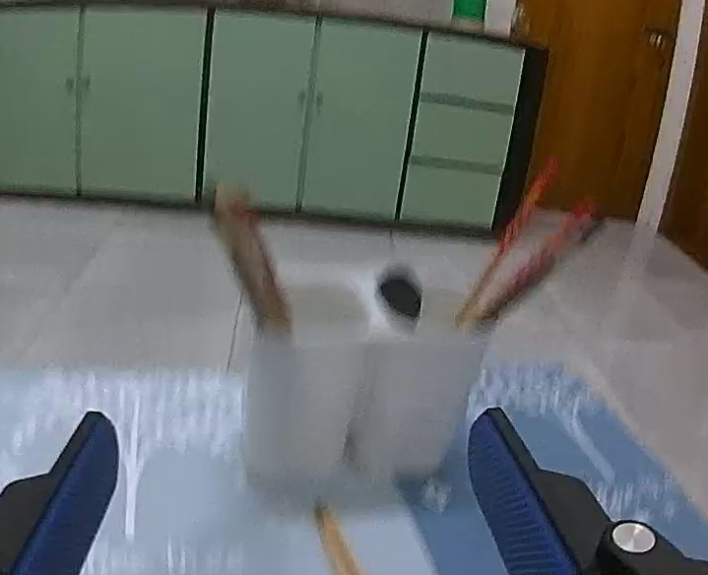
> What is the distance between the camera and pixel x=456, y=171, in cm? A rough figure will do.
roughly 216 cm
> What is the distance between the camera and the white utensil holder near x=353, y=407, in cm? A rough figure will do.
roughly 36 cm
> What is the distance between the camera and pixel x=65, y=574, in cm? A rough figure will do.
roughly 8 cm
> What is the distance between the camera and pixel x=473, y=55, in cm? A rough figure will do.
roughly 197 cm
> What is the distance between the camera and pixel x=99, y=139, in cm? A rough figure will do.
roughly 200 cm
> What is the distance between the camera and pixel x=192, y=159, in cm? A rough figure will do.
roughly 207 cm
